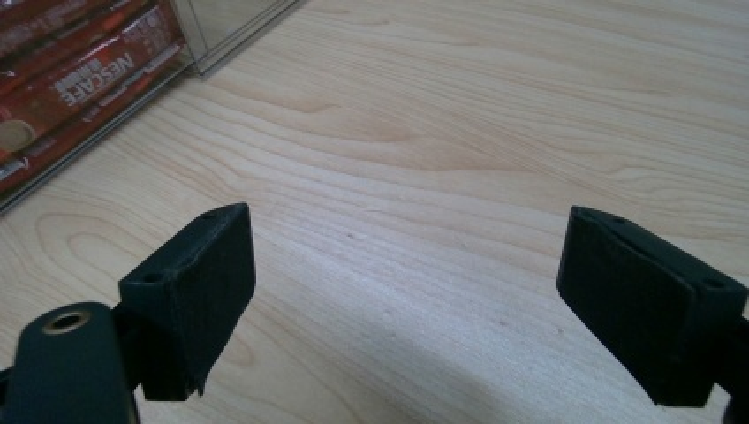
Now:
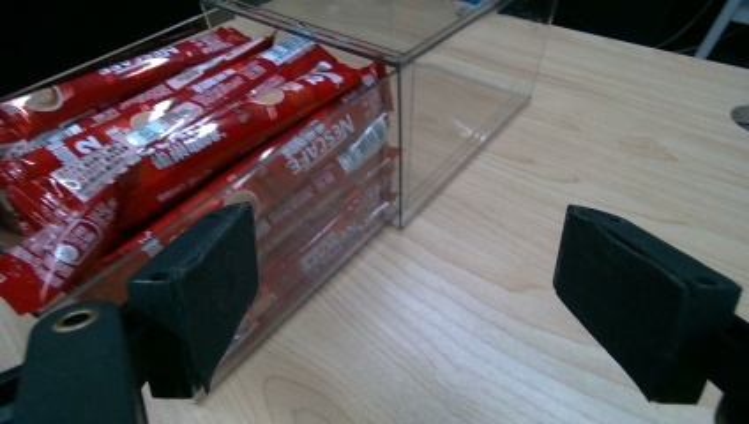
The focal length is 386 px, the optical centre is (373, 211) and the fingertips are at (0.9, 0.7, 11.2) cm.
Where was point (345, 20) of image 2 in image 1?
out of view
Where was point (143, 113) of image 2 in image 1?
out of view
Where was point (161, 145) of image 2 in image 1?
out of view
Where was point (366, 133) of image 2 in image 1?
out of view
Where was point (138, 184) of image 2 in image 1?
out of view
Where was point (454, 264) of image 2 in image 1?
[271, 103]
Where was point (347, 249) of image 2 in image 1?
[134, 94]
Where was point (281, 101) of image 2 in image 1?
out of view
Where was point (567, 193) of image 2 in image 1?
[379, 33]
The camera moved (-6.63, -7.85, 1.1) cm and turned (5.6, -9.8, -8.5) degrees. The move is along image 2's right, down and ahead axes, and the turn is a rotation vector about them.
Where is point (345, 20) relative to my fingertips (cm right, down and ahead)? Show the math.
In image 1: out of view, so can't triangulate
Depth by eye ~ 31.9 cm
Right of the camera ~ -2.4 cm
Down from the camera ~ -16.0 cm
From the fingertips = (right, down, depth) - fingertips = (-2.4, -16.0, 31.9) - (0.9, 0.7, 11.2) = (-3.3, -16.7, 20.7) cm
Between the fingers? no
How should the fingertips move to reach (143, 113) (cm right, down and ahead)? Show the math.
In image 1: out of view, so can't triangulate
Depth by eye ~ 15.2 cm
Right of the camera = (x - centre x) * depth / focal length = (143 - 373) * 15.2 / 386 = -9.1 cm
Down from the camera = (y - centre y) * depth / focal length = (113 - 211) * 15.2 / 386 = -3.9 cm
From the fingertips = (right, down, depth) - fingertips = (-9.1, -3.9, 15.2) - (0.9, 0.7, 11.2) = (-10.0, -4.6, 4.0) cm
Between the fingers? no
